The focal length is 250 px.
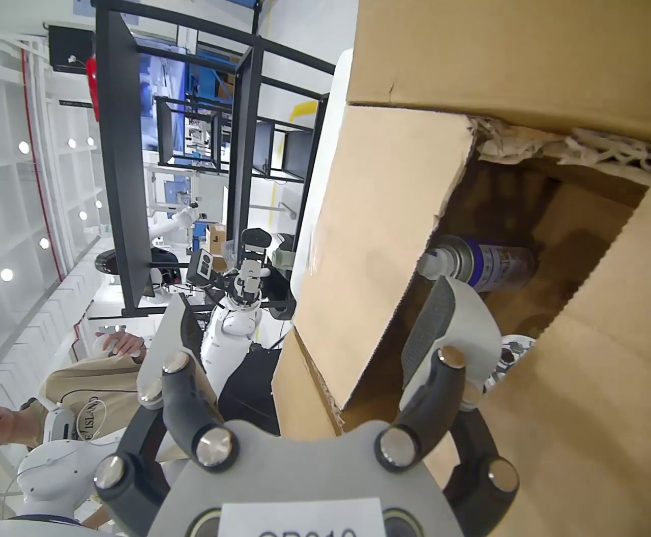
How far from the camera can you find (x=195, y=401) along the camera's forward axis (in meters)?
0.067

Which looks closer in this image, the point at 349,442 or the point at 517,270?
the point at 349,442

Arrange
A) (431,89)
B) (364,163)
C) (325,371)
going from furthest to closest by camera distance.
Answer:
1. (325,371)
2. (364,163)
3. (431,89)

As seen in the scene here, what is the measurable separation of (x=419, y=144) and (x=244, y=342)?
0.606 meters

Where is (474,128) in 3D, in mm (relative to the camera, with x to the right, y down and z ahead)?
(65, -58, 103)

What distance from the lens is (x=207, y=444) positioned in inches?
2.26

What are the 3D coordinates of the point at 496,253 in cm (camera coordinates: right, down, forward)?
(12.2, -0.7, 17.1)

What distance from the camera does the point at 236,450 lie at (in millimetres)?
58

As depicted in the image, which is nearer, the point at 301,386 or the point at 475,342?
the point at 475,342

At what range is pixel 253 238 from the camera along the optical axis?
48.0cm

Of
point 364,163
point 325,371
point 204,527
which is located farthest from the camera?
point 325,371

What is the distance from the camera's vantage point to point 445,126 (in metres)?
0.115

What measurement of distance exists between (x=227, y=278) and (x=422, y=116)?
0.474 metres

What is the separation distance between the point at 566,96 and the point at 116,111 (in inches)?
30.58

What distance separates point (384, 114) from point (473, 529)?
0.603 ft

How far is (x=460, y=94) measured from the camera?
102mm

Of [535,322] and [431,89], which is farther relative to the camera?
[535,322]

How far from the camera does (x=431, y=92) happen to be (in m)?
0.115

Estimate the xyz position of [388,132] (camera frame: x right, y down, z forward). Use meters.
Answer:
(0.040, -0.080, 0.149)

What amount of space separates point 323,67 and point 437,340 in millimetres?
795

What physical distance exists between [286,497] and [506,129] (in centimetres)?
14.6

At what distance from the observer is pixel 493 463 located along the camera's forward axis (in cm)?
6.2

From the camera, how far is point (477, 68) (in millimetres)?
94
